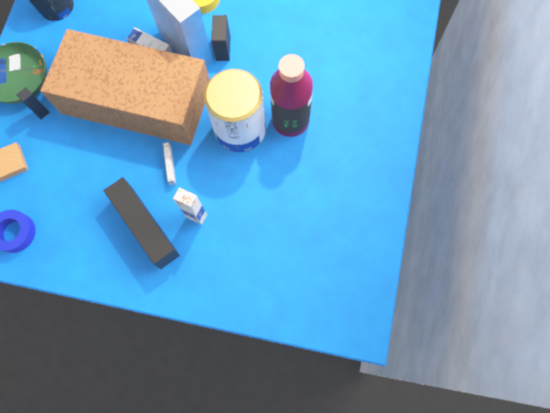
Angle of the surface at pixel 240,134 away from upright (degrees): 0 deg
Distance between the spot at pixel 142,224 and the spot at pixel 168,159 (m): 0.106 m
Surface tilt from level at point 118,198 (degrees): 0 deg
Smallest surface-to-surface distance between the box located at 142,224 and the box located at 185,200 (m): 0.036 m
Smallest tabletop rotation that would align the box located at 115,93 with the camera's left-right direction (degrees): 15 deg
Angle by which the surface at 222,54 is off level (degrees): 90 deg
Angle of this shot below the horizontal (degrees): 74 deg
